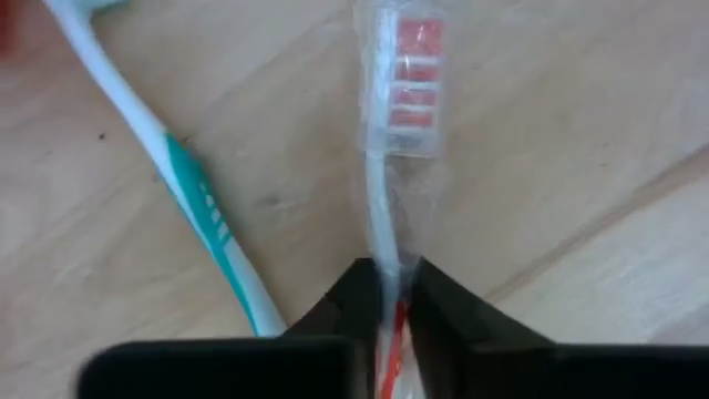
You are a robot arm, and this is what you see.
How far off is the spot at pixel (150, 221) from whoever took this picture (cm)?
The depth is 9.9 cm.
Estimate depth: the bare teal-and-white toothbrush at (201, 205). Use cm.
Estimated at 9.2 cm.
What distance separates the handle at (382, 249) from the camera (cm)?
It's 10.2 cm away.
What's the depth of the spot at pixel (357, 79) in this frame (cm)?
9.5 cm.
distance from camera to the spot at pixel (341, 156) (cm)?
I'd say 9.8 cm.
I want the one farther from the camera, the spot at pixel (687, 335) or the spot at pixel (225, 28).
The spot at pixel (687, 335) sits farther back.
